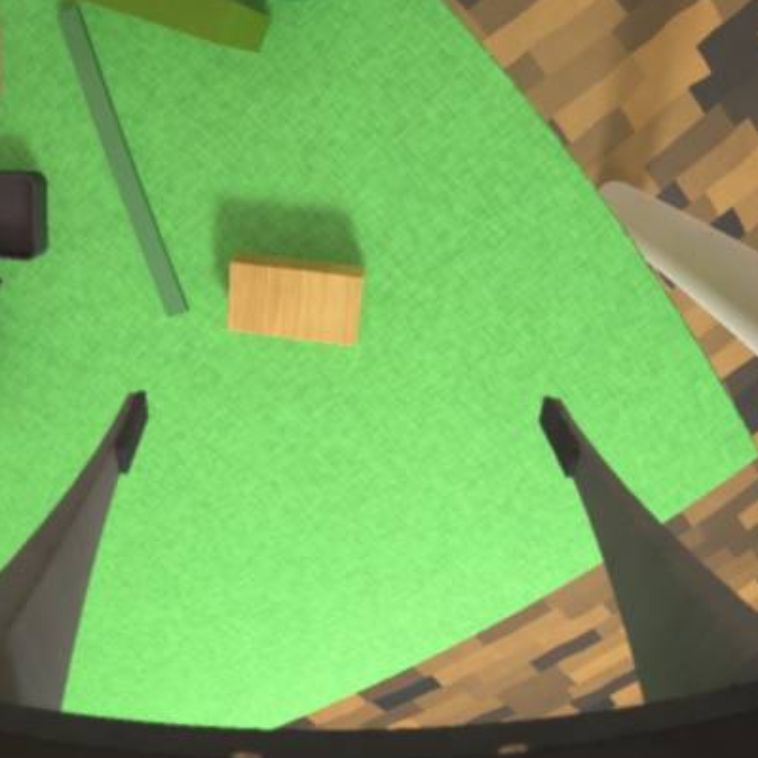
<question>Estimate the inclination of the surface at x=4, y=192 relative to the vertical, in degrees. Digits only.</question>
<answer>90</answer>
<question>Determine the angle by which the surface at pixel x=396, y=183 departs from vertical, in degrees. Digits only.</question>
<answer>90</answer>
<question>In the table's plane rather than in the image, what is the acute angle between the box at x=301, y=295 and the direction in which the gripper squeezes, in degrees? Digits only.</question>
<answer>4</answer>
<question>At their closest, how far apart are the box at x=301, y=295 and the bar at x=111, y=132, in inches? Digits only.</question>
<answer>1.4</answer>
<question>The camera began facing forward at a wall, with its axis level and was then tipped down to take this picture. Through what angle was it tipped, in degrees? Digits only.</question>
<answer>66</answer>
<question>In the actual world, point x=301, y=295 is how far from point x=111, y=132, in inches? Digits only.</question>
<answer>7.2</answer>
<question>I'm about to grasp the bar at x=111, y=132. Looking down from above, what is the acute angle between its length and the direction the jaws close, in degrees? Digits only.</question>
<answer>70</answer>
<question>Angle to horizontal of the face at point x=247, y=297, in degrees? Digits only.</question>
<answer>0</answer>
